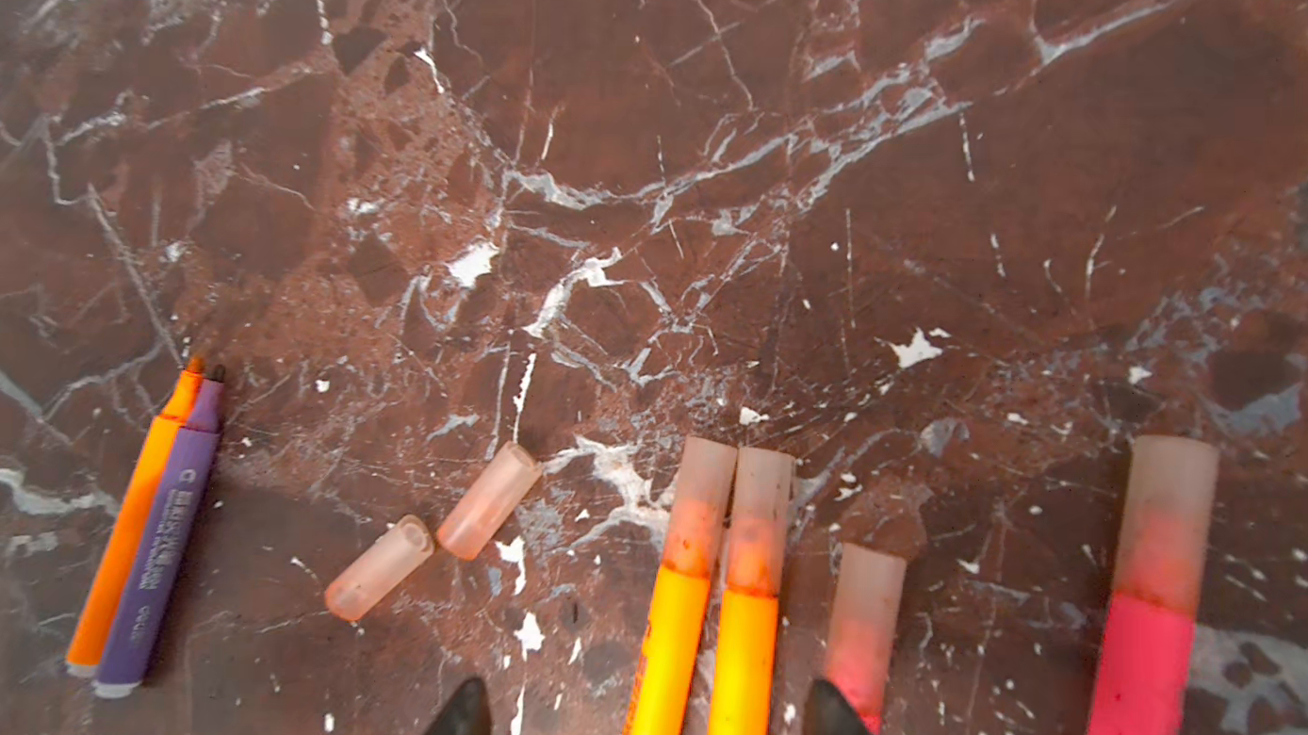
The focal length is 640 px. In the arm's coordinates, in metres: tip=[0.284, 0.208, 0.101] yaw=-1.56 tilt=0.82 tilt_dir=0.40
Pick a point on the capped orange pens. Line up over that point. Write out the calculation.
Capped orange pens: pixel (740, 715)
Spot straight below the gripper: (746, 633)
Gap right in the picture ≈ -0.002 m
Gap up in the picture ≈ -0.018 m
Picture right, in the arm's axes = (cos(yaw), sin(yaw)) = (cos(-1.56), sin(-1.56)) = (0.011, -1.000)
Picture up, in the arm's axes = (-sin(yaw), cos(yaw)) = (1.000, 0.011)
Move = gap right × picture right + gap up × picture up = -0.002 × (0.011, -1.000) + (-0.018) × (1.000, 0.011) = (-0.018, 0.002) m
Target = tip + move = (0.284, 0.208) + (-0.018, 0.002) = (0.266, 0.210) m
Length of the move = √((-0.018)² + 0.002²) = 0.018 m
Already lined up (within 0.02 m)? 0.018 < 0.02, so yes
